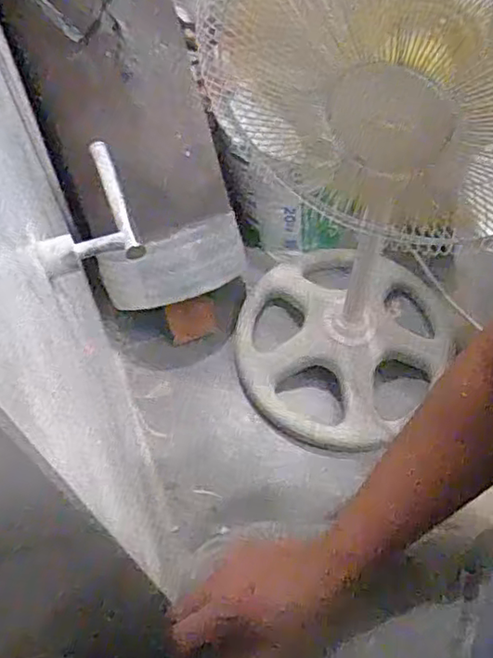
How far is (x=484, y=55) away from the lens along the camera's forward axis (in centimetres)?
53.9

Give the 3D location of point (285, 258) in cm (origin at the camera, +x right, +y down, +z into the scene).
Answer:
(8.4, -15.0, 128.1)

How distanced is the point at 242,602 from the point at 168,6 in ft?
2.93

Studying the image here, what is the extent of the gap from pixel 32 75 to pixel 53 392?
1.782 feet

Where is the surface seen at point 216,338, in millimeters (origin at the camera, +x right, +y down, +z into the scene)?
(-55, 16, 1202)

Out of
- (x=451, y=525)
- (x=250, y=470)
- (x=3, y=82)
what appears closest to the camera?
(x=451, y=525)

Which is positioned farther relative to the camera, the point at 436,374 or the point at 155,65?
the point at 436,374

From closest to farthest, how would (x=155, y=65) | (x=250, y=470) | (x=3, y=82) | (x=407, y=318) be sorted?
(x=3, y=82), (x=155, y=65), (x=250, y=470), (x=407, y=318)

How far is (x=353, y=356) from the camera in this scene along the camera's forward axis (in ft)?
3.70

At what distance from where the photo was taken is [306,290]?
1.19 meters

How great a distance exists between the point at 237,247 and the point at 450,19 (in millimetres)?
623

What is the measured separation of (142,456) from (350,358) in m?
0.40

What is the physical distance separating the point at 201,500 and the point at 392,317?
0.49 meters

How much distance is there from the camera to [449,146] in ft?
2.11

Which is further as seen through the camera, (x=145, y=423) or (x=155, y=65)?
(x=145, y=423)

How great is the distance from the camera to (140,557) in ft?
3.24

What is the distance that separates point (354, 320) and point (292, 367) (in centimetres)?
14.6

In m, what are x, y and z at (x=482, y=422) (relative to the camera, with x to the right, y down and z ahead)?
(0.195, 0.077, 0.499)

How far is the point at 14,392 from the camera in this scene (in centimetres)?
107.5

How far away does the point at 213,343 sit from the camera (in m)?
1.20

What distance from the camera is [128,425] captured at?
1110mm

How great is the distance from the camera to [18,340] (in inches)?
43.26
